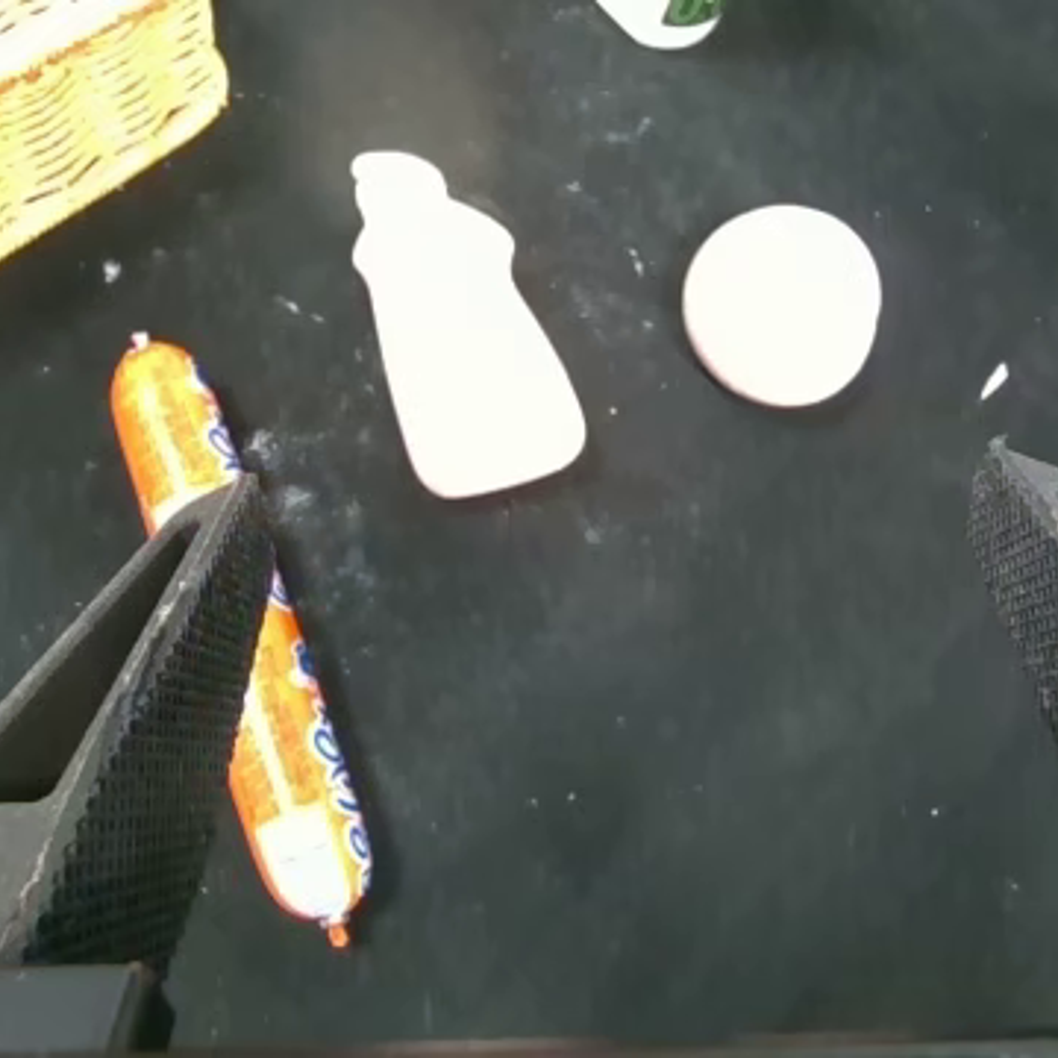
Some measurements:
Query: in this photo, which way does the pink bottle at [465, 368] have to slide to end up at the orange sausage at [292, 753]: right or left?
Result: Left
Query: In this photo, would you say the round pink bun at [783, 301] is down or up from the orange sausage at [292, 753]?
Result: Up
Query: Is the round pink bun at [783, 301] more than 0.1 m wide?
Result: No
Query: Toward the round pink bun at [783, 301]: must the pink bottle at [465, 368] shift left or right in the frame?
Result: Right
